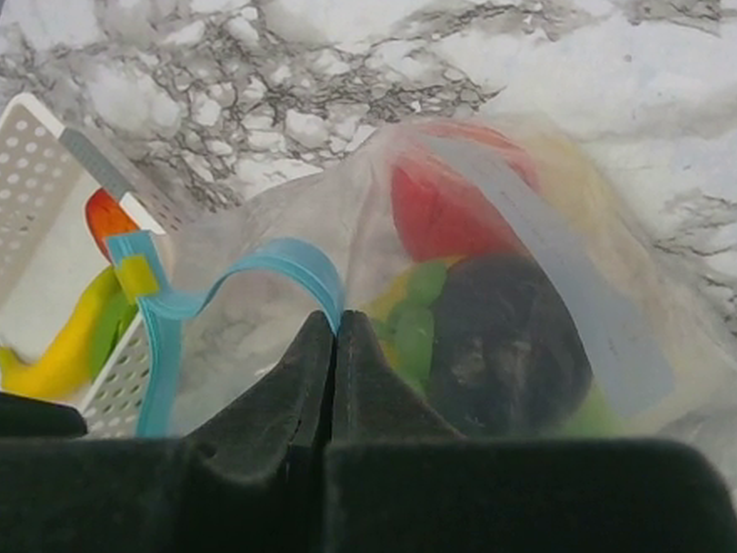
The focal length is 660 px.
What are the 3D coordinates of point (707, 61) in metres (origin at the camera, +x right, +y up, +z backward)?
(0.184, 0.117, -0.349)

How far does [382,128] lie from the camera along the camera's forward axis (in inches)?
16.99

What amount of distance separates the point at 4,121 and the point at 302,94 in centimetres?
22.1

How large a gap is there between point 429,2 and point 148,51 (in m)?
0.246

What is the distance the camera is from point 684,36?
13.96 inches

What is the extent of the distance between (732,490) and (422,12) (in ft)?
1.083

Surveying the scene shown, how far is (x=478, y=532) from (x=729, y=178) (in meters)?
0.366

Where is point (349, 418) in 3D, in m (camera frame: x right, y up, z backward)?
(-0.002, -0.018, -0.086)

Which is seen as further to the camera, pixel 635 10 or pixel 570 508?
pixel 635 10

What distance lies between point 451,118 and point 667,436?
0.722ft

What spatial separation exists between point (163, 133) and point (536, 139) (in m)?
0.295

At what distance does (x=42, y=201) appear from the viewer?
0.539m

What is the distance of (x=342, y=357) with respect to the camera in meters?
0.113

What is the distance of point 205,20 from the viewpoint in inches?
19.92

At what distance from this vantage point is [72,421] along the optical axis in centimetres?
26.2

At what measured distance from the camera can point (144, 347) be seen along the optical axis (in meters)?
0.429

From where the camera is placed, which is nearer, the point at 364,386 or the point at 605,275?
the point at 364,386

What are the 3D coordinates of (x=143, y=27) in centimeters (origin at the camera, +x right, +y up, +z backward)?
(-18.8, 20.7, -53.5)

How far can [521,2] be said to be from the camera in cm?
39.6

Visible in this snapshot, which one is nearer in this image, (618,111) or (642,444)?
(642,444)

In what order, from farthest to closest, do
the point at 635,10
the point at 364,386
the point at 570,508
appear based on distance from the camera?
1. the point at 635,10
2. the point at 364,386
3. the point at 570,508

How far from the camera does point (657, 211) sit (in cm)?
35.6

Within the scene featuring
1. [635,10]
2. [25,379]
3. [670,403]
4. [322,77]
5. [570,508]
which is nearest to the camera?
[570,508]
